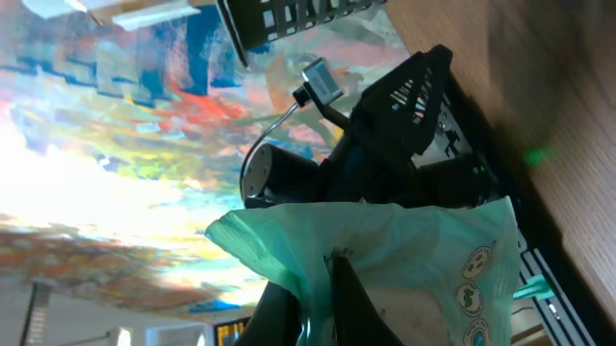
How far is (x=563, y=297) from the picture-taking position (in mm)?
298

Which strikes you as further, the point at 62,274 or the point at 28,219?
the point at 62,274

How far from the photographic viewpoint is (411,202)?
0.335m

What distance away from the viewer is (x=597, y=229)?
0.871ft

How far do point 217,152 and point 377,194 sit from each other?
96.9 centimetres

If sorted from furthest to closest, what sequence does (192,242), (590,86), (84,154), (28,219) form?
(192,242)
(28,219)
(84,154)
(590,86)

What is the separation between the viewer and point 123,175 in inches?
47.66

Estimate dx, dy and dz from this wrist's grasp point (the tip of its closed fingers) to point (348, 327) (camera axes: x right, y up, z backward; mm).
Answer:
(9, 4, 34)

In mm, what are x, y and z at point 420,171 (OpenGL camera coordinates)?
(137, 0, -372)

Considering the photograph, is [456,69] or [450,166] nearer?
[450,166]

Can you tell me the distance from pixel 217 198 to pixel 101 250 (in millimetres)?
880

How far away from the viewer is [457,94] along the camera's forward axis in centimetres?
41.8

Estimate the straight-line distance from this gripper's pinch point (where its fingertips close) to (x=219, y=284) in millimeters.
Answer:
3293

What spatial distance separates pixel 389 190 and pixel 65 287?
2864mm

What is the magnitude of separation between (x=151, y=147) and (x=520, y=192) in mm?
1092

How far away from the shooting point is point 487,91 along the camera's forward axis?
0.365 meters

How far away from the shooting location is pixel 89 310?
275.2cm

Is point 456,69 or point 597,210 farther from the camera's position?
point 456,69

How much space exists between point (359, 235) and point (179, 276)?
2.830 metres

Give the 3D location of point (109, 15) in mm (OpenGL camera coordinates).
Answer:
(-428, 341, -675)

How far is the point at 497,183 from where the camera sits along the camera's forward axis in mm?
354

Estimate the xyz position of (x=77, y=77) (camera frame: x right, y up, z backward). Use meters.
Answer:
(-0.586, 0.243, -0.796)

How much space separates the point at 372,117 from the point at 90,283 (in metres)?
2.754

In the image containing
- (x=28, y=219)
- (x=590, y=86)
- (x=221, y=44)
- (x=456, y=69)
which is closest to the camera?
(x=590, y=86)

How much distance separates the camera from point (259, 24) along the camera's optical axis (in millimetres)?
317

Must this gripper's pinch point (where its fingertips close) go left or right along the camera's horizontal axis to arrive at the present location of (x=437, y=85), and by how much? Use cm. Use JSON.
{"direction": "right", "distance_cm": 11.2}

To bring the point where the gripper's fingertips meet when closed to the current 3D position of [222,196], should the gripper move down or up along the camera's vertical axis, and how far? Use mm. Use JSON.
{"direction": "down", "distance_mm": 88}
